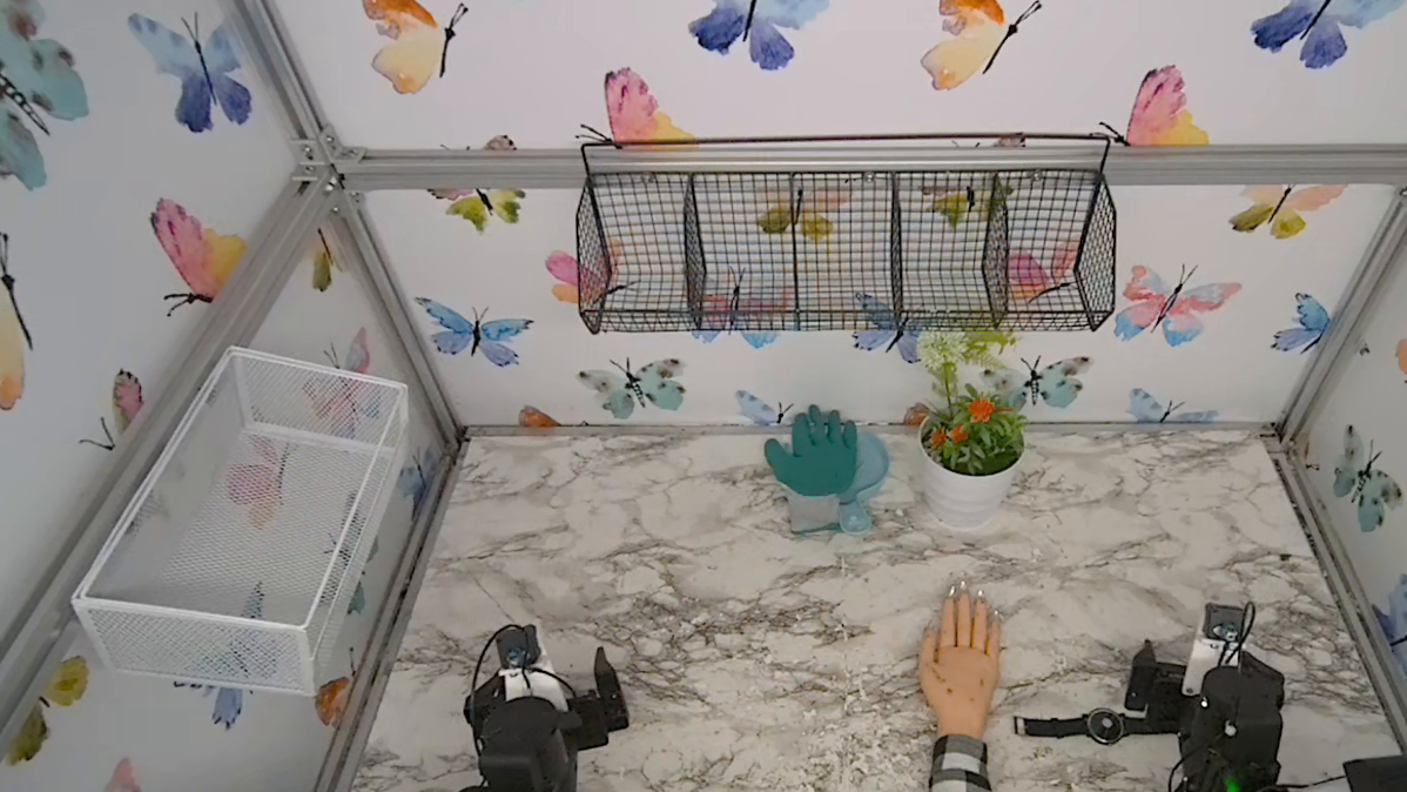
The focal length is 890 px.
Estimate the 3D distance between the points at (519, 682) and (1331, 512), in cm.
105.5
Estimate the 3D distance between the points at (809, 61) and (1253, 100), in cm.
45.8
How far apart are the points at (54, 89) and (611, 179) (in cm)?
44.8
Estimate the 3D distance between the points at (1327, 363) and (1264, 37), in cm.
45.5
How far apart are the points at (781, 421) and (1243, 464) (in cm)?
63.9
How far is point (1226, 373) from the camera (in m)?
1.19
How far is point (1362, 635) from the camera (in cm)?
106.4
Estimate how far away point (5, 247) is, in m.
0.63
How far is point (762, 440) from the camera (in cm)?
121.0
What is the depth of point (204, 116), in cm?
81.0
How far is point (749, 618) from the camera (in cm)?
104.5
